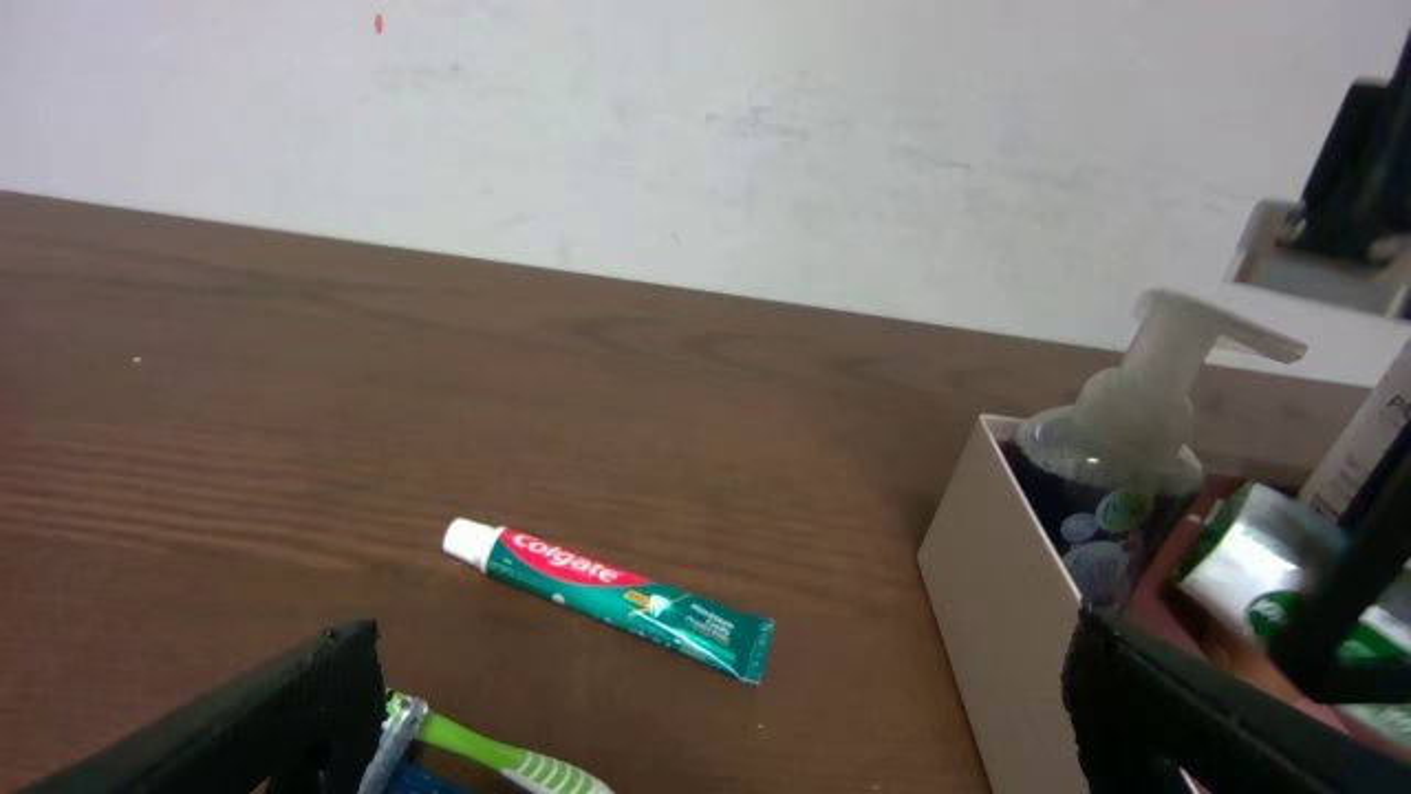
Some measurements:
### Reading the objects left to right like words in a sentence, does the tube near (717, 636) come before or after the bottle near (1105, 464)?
Before

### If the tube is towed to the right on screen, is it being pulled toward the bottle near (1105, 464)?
Yes

